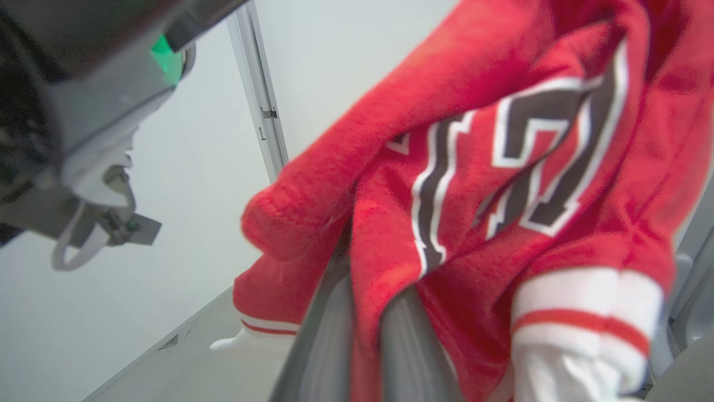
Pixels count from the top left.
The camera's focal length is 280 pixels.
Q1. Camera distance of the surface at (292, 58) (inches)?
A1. 28.0 inches.

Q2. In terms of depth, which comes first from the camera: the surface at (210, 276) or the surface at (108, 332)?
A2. The surface at (108, 332).

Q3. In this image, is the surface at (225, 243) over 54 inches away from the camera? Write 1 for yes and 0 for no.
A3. 0

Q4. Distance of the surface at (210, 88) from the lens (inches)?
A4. 24.5 inches.

